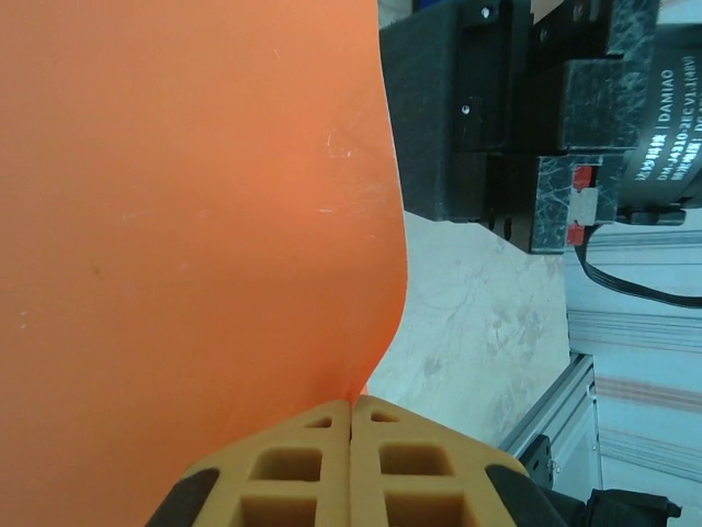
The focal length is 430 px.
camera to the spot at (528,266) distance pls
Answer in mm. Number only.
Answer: 482
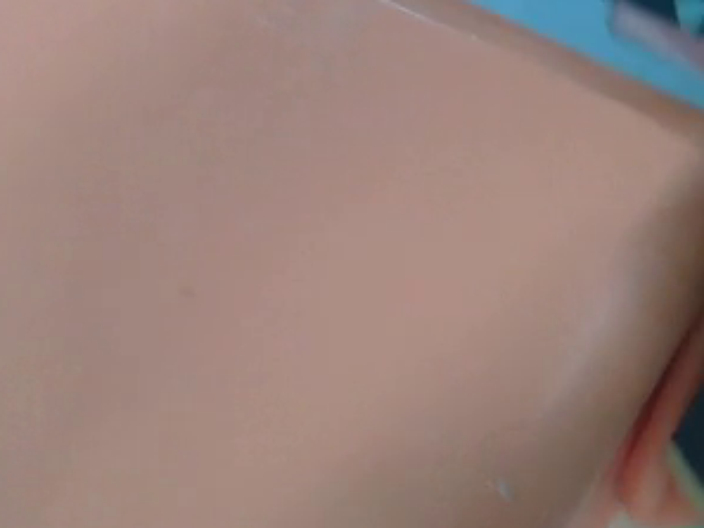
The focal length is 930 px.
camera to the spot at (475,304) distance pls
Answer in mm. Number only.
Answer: 156
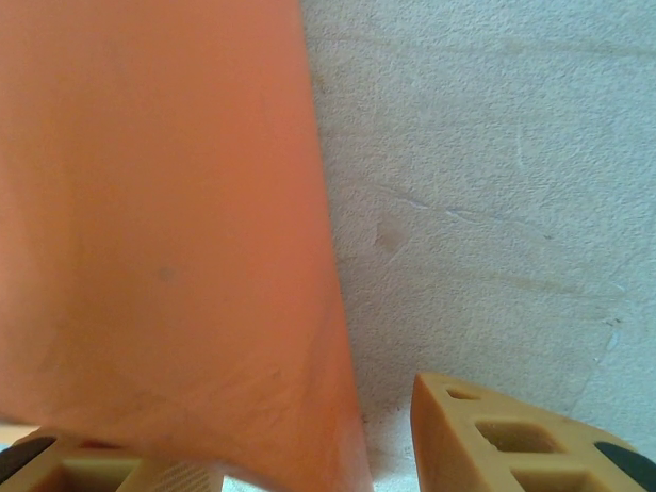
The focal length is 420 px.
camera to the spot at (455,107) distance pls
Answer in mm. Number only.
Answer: 82
